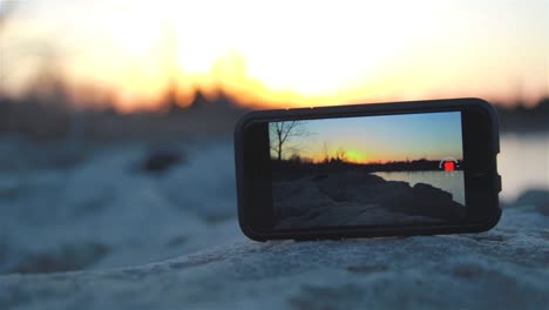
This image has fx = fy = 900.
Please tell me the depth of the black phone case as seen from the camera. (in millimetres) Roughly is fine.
Roughly 502 millimeters
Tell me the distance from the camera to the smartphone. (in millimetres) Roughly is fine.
Roughly 506 millimeters
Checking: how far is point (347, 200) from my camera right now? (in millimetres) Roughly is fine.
Roughly 506 millimeters
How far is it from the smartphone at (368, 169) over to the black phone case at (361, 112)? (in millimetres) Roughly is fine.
Roughly 33 millimeters
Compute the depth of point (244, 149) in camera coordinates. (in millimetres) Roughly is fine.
Roughly 512 millimeters
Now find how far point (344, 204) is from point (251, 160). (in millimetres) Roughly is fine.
Roughly 58 millimeters
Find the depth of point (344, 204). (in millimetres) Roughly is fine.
Roughly 506 millimeters
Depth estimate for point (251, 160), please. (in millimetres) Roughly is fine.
Roughly 512 millimeters
